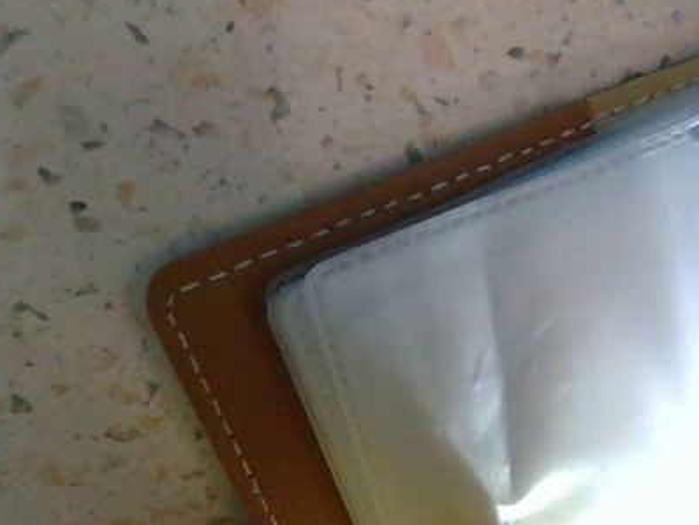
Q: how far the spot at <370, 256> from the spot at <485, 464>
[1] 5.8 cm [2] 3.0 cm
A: [2] 3.0 cm
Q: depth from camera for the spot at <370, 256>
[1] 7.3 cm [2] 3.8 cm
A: [1] 7.3 cm
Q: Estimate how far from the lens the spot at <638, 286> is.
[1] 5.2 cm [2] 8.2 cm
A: [2] 8.2 cm
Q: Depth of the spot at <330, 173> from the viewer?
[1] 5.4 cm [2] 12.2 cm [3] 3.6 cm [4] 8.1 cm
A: [4] 8.1 cm
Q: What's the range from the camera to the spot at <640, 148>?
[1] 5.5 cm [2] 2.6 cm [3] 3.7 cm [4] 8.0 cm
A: [4] 8.0 cm
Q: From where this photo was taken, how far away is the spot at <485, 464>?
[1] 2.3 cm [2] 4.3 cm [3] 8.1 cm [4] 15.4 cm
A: [3] 8.1 cm
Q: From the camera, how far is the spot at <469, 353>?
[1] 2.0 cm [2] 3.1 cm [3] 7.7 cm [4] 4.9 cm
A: [3] 7.7 cm
